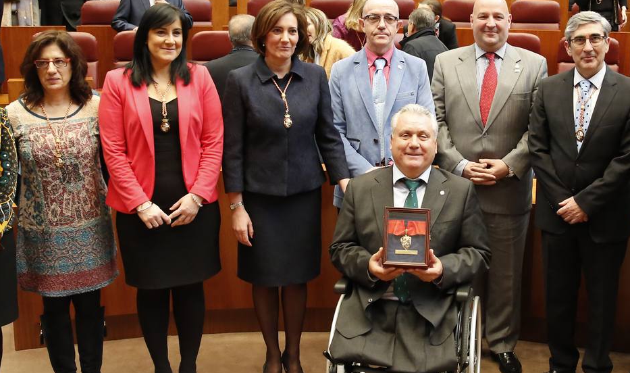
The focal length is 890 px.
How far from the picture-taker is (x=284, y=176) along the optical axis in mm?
3125

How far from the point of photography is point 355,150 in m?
3.35

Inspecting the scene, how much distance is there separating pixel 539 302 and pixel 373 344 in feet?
4.16

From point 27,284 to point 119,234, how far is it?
1.17ft

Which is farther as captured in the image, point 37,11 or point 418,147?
point 37,11

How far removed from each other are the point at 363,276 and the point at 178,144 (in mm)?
792

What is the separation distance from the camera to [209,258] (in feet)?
10.3

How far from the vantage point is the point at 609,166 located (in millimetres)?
2991

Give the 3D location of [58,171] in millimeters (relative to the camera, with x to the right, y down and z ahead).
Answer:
(-843, -47, 2998)

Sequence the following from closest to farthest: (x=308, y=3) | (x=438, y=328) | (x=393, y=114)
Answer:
(x=438, y=328) → (x=393, y=114) → (x=308, y=3)

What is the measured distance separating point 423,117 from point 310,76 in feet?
1.91

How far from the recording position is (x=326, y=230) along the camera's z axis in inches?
147

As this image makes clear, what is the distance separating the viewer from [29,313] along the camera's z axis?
374cm

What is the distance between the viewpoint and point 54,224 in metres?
3.03

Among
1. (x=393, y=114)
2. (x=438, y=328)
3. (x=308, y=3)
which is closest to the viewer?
(x=438, y=328)

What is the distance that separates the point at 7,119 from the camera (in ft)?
9.48

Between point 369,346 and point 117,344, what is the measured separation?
1555 mm

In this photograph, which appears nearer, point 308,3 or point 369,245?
point 369,245

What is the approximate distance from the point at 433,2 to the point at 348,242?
9.41ft

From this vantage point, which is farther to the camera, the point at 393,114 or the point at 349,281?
the point at 393,114

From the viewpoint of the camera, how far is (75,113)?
303cm

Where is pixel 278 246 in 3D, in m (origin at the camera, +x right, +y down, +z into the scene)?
(-0.13, 0.21, 3.19)

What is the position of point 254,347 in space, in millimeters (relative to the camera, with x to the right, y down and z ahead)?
(-256, 680, 3763)
